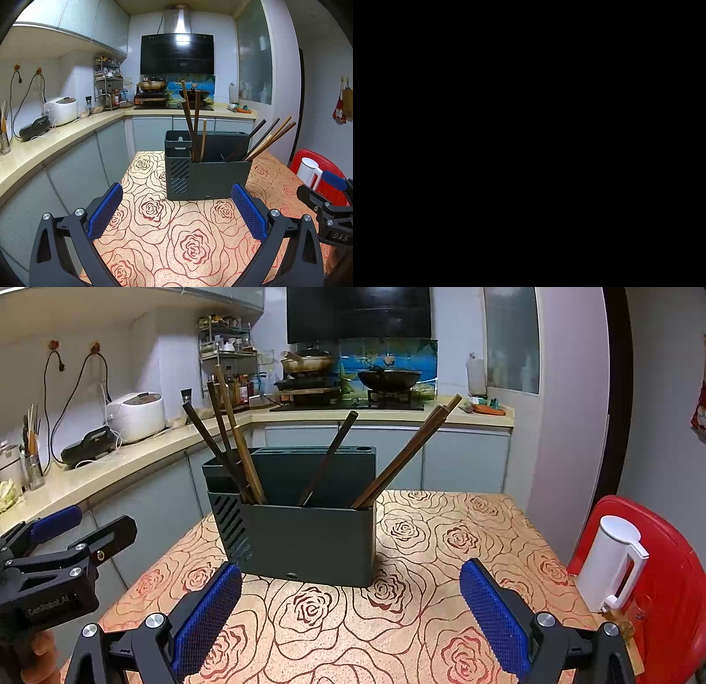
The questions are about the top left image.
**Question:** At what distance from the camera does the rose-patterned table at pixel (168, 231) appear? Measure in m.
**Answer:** Roughly 0.242m from the viewpoint.

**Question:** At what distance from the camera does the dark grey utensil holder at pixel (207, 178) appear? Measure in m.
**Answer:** Roughly 0.303m from the viewpoint.

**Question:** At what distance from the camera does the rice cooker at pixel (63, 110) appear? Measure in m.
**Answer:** Roughly 0.692m from the viewpoint.

